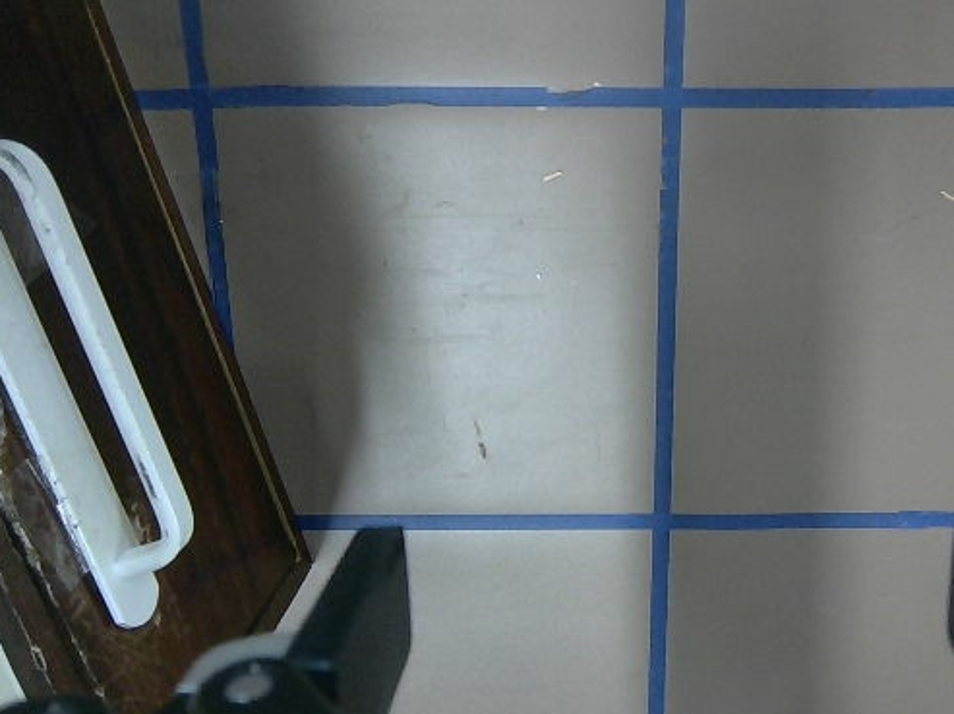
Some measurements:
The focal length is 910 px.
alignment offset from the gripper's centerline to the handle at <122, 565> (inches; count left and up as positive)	7.9, -3.5
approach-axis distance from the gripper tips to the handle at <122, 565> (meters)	0.161
